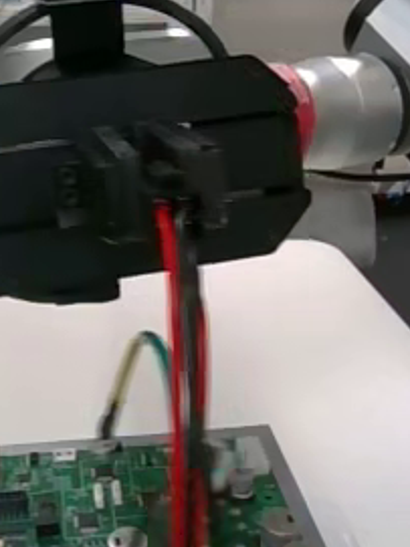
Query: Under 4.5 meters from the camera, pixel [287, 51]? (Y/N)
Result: Y
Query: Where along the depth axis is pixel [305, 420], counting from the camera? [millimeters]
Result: 737 millimeters
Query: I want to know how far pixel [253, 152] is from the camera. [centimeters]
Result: 23.7 centimeters
